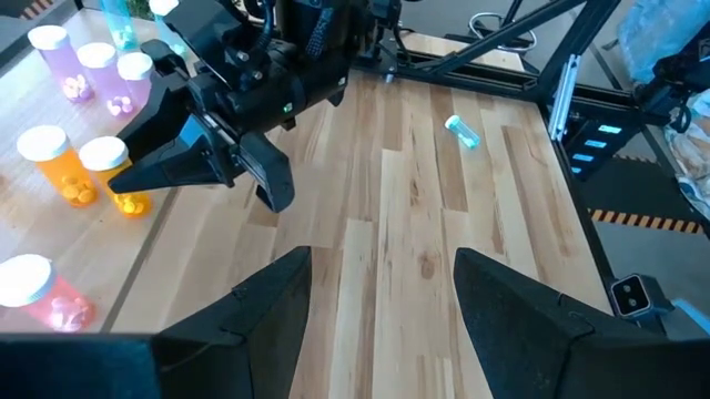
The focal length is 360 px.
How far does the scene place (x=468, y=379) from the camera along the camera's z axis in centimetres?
38.9

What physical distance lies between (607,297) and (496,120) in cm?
35.0

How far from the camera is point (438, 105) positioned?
668 millimetres

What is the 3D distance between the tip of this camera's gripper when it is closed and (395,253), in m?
0.36

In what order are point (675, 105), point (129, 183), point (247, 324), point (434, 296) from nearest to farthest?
point (247, 324)
point (129, 183)
point (434, 296)
point (675, 105)

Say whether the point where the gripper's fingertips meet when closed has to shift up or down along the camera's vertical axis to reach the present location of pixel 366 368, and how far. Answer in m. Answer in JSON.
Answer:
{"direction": "down", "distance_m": 0.157}

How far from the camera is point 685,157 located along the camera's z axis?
83.06 inches

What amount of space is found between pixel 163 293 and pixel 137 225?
0.490 ft

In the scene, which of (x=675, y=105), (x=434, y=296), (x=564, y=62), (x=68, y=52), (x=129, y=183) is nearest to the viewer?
(x=129, y=183)

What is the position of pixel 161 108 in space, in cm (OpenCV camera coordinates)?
(-14.6, -7.1, 26.7)

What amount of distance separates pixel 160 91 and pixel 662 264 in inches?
84.32

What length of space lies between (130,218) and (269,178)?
12.3cm

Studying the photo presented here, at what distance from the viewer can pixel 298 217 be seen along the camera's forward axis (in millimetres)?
475

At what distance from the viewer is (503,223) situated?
0.52 metres

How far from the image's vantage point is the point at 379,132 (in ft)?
1.96

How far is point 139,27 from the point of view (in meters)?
0.42

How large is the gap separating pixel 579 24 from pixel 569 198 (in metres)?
0.29

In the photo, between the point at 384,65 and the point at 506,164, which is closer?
the point at 506,164

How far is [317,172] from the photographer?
20.71 inches

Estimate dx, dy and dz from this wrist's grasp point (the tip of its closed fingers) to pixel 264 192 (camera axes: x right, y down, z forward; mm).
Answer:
(-78, -27, 152)

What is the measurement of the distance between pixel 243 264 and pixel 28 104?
253mm

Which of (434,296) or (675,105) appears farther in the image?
(675,105)

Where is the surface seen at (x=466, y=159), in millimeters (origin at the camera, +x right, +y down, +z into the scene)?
(180, -72, 593)

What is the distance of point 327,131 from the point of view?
0.58 meters

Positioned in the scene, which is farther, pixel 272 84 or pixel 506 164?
pixel 506 164

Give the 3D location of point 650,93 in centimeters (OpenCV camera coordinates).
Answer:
(59.2, -22.0, 71.8)

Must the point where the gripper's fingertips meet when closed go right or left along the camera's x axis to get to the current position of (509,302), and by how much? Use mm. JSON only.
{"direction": "right", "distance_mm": 22}
